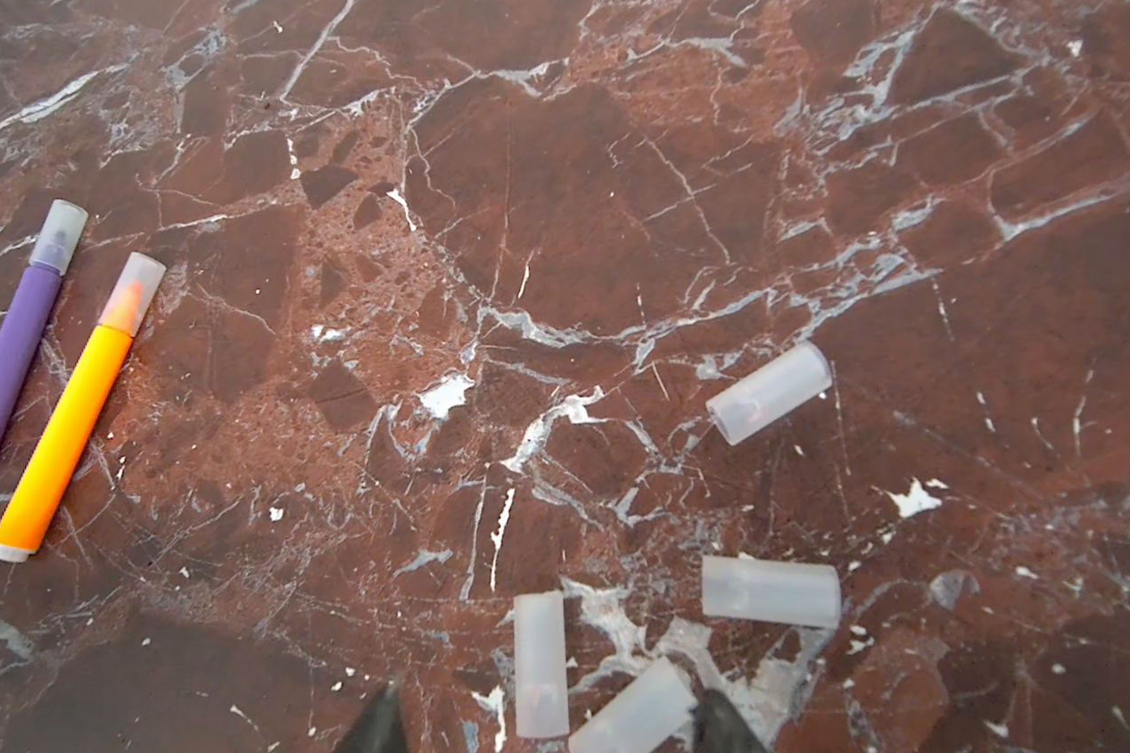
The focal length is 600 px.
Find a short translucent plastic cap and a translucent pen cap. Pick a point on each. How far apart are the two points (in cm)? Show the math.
Short translucent plastic cap: at (790, 593), depth ≈ 16.3 cm
Translucent pen cap: at (59, 236), depth ≈ 31.7 cm
Gap in the image plane ≈ 34.4 cm
Depth gap = 31.7 − 16.3 = 15.4 cm
Straight-line distance = √(gap in the image plane² + depth gap²) = √(34.4² + 15.4²) = 37.7 cm
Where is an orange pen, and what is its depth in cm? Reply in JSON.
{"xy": [18, 537], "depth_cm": 24.6}
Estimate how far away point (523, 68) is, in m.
0.282
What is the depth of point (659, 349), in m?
0.213
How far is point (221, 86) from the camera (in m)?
0.343
